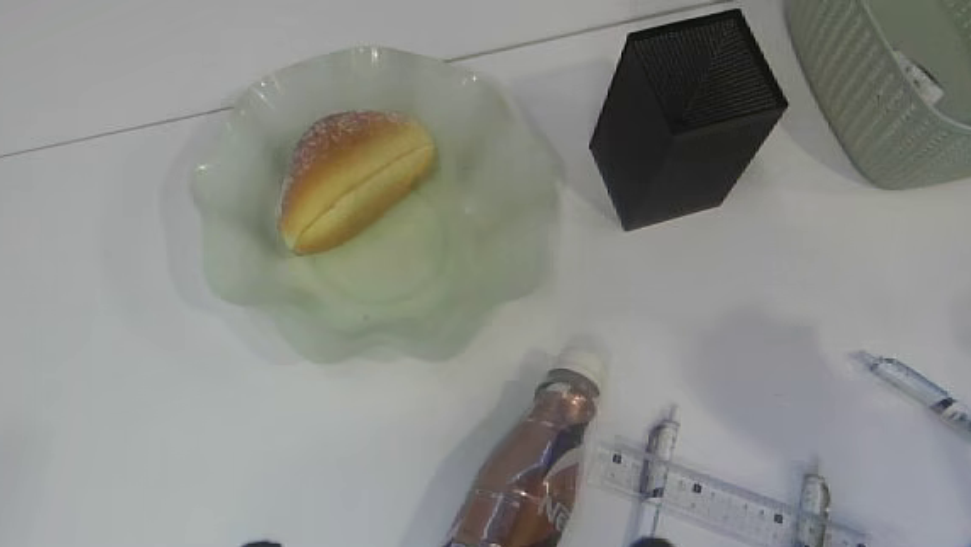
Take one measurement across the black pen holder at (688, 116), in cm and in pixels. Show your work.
True size ~ 13.0 cm
Opposite edges: (589, 148), (777, 85)
Size in the image = sqrt((777 - 589)**2 + (148 - 85)**2) = 198 px
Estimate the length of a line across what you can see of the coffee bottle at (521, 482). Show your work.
True size ~ 5.4 cm
Opposite edges: (484, 464), (572, 508)
Size in the image = sqrt((572 - 484)**2 + (508 - 464)**2) = 98 px
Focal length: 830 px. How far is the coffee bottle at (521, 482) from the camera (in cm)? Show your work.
Distance from the camera = focal length * true size / size in the image = 830 * 5.4 / 98 = 45.7 cm
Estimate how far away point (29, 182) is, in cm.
56.0
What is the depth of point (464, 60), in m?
0.607
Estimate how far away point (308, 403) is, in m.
0.518
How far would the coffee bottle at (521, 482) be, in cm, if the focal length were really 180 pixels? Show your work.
Distance from the camera = focal length * true size / size in the image = 180 * 5.4 / 98 = 9.9 cm
